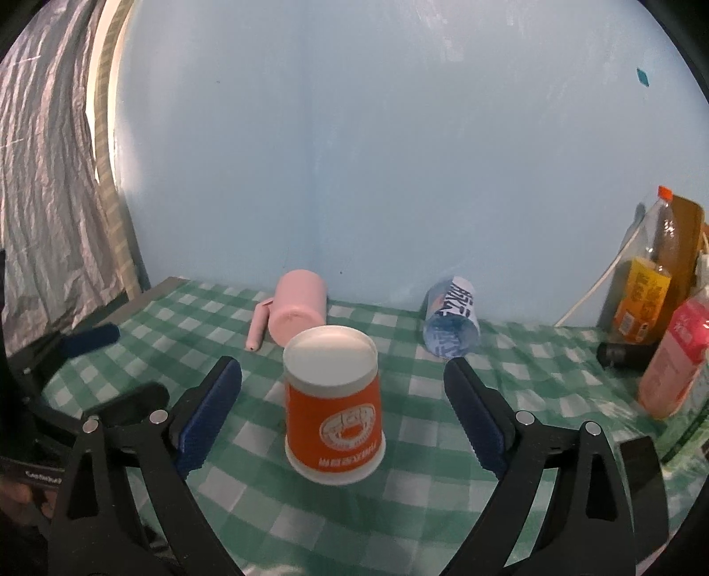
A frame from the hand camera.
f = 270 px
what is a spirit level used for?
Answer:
it's used to check whether a surface is perfectly horizontal or vertical.
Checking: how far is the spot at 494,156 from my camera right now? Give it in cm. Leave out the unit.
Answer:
29.4
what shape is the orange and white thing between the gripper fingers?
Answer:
a slightly tapered cylinder
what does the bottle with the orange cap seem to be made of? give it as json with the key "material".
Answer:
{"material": "plastic"}
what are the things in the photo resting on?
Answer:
they're on a table covered with a green and white checked cloth.
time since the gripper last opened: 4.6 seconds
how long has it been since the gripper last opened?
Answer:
it's been 4.6 seconds since the gripper last opened.
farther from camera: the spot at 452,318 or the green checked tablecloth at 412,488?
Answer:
spot at 452,318
